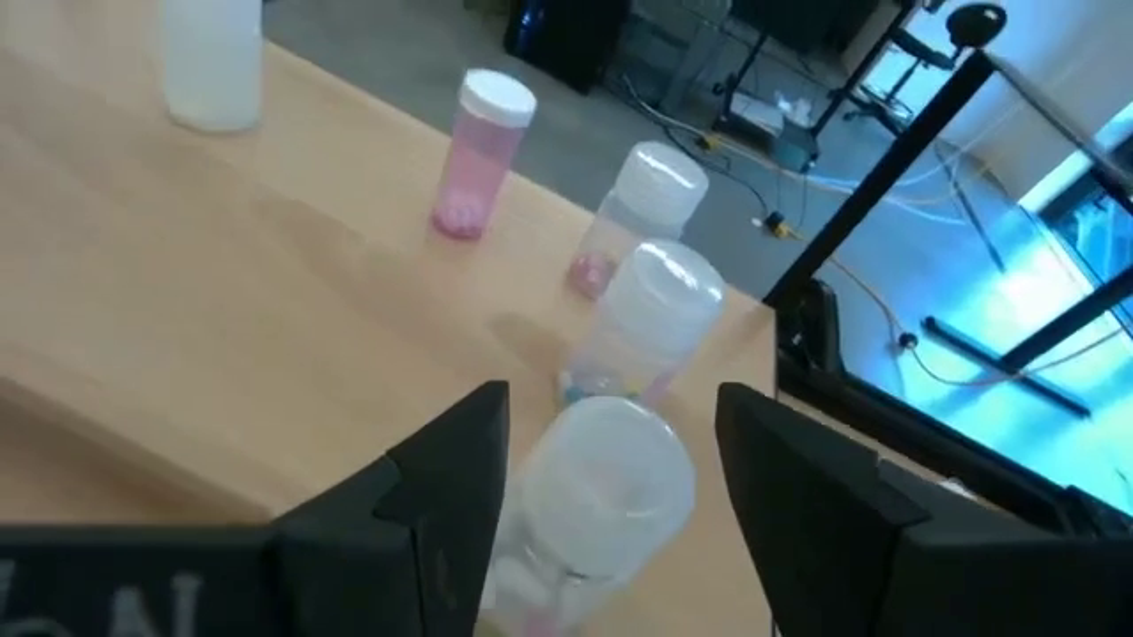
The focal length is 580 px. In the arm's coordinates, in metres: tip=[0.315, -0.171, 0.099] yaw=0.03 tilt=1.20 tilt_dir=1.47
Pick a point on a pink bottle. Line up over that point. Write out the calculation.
Pink bottle: at (480, 149)
Going straight down, the gripper lands at: (594, 453)
Gap right in the image: about -0.037 m
Gap up in the image: about 0.134 m
Image right, in the arm's axes = (cos(yaw), sin(yaw)) = (cos(0.03), sin(0.03)) = (1.000, 0.030)
Image up, in the arm's axes = (-sin(yaw), cos(yaw)) = (-0.030, 1.000)
Move = gap right * image right + gap up * image up = -0.037 * (1.000, 0.030) + 0.134 * (-0.030, 1.000) = (-0.041, 0.133) m
Target = tip + move = (0.315, -0.171) + (-0.041, 0.133) = (0.274, -0.038) m
Length of the move = sqrt((-0.041)^2 + 0.133^2) = 0.139 m
Lined up before moving (within 0.02 m)? 0.139 >= 0.02, so no
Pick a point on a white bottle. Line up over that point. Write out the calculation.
White bottle: at (215, 62)
Going straight down, the gripper lands at: (594, 453)
Gap right in the image: about -0.139 m
Gap up in the image: about 0.150 m
Image right, in the arm's axes = (cos(yaw), sin(yaw)) = (cos(0.03), sin(0.03)) = (1.000, 0.030)
Image up, in the arm's axes = (-sin(yaw), cos(yaw)) = (-0.030, 1.000)
Move = gap right * image right + gap up * image up = -0.139 * (1.000, 0.030) + 0.150 * (-0.030, 1.000) = (-0.144, 0.146) m
Target = tip + move = (0.315, -0.171) + (-0.144, 0.146) = (0.171, -0.025) m
Length of the move = sqrt((-0.144)^2 + 0.146^2) = 0.205 m
Lined up before moving (within 0.02 m)? 0.205 >= 0.02, so no
